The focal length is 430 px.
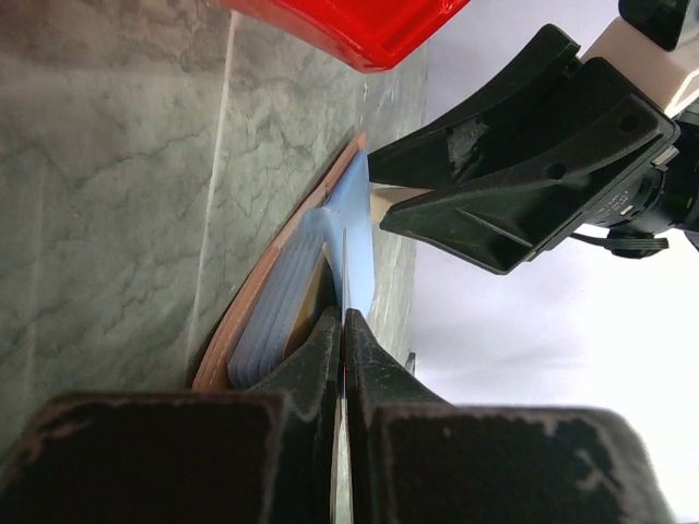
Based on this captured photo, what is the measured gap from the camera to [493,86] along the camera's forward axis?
0.221 m

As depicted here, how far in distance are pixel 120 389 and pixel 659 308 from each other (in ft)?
1.995

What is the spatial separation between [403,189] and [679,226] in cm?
18.5

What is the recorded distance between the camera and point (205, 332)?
10.8 centimetres

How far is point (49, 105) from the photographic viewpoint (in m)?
0.062

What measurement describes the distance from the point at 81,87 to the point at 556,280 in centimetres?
56.6

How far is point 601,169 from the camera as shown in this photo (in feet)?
0.629

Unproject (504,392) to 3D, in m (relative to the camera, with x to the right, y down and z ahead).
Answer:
(0.228, 0.187, 0.623)

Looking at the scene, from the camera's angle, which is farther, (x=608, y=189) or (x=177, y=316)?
(x=608, y=189)

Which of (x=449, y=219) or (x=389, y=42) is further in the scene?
(x=449, y=219)

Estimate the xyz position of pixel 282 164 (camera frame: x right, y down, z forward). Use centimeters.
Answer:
(-2.2, -3.3, 14.0)

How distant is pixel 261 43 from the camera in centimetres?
11.9

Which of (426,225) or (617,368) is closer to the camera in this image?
(426,225)

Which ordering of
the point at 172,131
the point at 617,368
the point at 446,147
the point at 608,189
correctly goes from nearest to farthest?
the point at 172,131 < the point at 608,189 < the point at 446,147 < the point at 617,368

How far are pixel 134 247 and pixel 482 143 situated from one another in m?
0.200

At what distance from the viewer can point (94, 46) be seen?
0.225 ft

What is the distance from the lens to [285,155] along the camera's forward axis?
142mm

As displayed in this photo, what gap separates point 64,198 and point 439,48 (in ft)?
1.688

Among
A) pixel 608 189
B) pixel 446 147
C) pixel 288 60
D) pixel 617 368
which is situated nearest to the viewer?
pixel 288 60

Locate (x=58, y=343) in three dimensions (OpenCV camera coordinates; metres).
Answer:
(-0.047, 0.013, 0.068)

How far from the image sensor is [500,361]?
23.83 inches

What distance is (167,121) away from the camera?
87 mm

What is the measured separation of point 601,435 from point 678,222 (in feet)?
1.004
